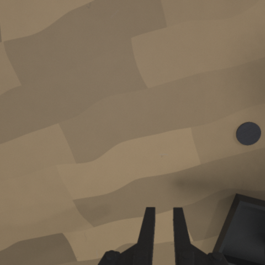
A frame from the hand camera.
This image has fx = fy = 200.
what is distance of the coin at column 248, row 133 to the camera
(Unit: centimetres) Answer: ~15.8 cm
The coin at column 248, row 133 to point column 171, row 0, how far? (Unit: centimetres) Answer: ~12.2 cm
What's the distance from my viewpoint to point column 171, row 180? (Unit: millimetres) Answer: ~187 mm
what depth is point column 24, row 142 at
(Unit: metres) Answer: ~0.208 m
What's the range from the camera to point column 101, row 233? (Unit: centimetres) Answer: ~22.1 cm
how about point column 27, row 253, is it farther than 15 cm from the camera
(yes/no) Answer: Yes
